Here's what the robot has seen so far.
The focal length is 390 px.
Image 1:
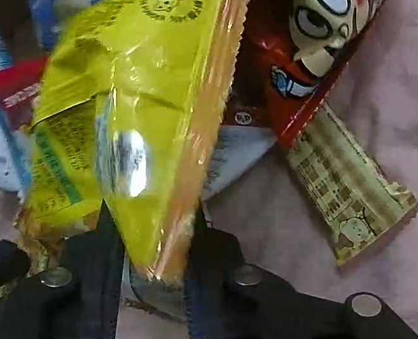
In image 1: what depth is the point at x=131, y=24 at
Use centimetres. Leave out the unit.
9.8

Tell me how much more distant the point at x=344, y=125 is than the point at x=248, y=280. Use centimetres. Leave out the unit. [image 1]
7.2

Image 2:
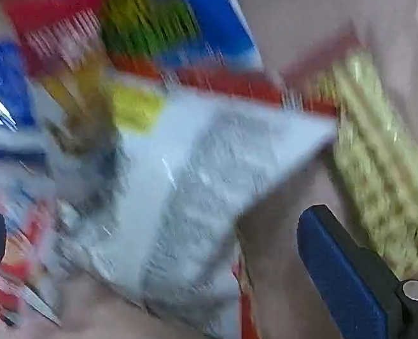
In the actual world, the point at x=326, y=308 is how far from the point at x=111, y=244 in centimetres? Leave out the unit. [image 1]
5.1

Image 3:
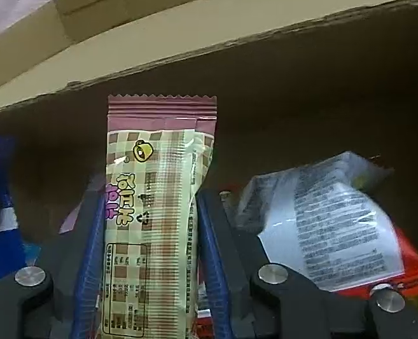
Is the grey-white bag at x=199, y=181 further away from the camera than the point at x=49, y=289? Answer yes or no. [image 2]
No

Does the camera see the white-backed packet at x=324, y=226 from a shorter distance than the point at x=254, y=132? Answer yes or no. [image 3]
Yes

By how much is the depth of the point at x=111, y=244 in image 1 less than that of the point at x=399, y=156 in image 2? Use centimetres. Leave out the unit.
2.6

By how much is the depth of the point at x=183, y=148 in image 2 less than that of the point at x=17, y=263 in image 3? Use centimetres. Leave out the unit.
3.6

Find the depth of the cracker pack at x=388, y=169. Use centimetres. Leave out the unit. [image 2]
11.7

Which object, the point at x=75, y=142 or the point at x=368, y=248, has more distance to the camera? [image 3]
point at x=75, y=142

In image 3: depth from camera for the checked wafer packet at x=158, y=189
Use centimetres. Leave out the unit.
11.6

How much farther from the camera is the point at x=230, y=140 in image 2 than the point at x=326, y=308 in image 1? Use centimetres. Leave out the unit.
4.7

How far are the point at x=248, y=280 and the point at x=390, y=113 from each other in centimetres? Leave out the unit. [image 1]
10.0

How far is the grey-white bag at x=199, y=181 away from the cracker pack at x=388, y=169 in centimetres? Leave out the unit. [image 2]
6.1

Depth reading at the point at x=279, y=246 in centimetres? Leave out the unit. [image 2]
15.2

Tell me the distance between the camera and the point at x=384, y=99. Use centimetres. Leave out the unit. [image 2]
13.1

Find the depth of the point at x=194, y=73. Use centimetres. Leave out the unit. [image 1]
8.7

